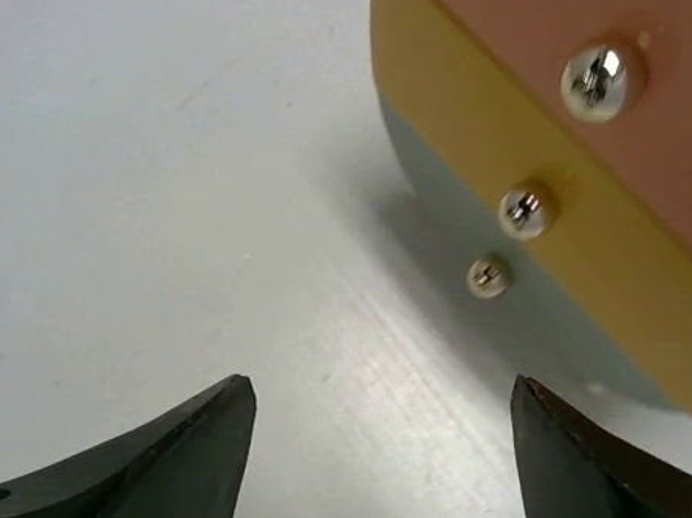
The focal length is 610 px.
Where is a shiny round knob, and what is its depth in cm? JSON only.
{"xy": [604, 76], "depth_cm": 16.2}
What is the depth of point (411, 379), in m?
0.35
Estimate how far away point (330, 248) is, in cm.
37.4
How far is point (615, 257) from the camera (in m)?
0.22
